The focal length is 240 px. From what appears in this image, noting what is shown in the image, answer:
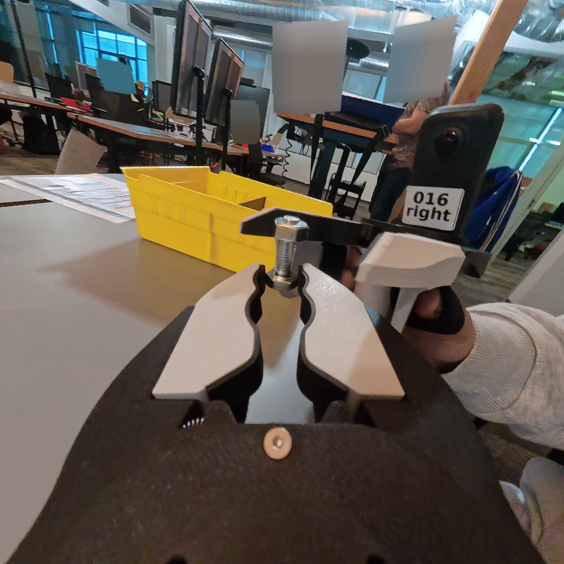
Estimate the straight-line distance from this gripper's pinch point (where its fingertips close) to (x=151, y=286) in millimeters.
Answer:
211

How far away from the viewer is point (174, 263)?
0.342 meters

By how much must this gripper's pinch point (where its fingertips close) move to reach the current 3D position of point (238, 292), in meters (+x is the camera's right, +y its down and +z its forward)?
(-0.017, 0.014, -0.043)

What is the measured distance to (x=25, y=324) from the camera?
203mm

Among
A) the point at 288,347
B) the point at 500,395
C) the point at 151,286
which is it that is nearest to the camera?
the point at 500,395

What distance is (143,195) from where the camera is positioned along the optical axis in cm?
33.5

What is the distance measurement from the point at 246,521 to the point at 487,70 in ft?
9.932

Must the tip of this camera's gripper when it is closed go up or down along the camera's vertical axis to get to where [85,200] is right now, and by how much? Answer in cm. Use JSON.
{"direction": "up", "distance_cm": 15.3}

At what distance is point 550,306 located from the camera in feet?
6.994

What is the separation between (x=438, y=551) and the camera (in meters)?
0.037

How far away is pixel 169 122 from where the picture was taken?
10.500ft

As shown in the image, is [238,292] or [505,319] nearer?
[238,292]

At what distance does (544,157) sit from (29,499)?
21.741ft

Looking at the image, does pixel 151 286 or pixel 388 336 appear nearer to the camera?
pixel 388 336

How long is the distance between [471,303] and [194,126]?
3.416 meters

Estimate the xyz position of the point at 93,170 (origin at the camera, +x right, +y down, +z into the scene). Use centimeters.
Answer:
(-176.8, -104.6, 222.0)

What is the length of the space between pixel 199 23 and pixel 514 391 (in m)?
1.291

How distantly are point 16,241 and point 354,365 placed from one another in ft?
1.432

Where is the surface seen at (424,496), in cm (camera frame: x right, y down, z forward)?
(2.6, 3.9, 4.3)

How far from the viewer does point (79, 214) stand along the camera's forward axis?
40.7 centimetres

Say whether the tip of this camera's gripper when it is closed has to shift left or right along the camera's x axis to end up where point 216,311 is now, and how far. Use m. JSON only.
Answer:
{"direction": "left", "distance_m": 0.024}

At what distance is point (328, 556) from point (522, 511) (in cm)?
31.2

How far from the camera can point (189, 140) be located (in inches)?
89.86

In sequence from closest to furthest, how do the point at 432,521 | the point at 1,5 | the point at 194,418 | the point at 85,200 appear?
the point at 432,521
the point at 194,418
the point at 85,200
the point at 1,5

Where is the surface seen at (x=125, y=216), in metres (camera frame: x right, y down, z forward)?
(-0.292, -0.122, 0.442)

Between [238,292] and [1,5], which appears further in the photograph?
[1,5]

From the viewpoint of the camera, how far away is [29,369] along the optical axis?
0.173 meters
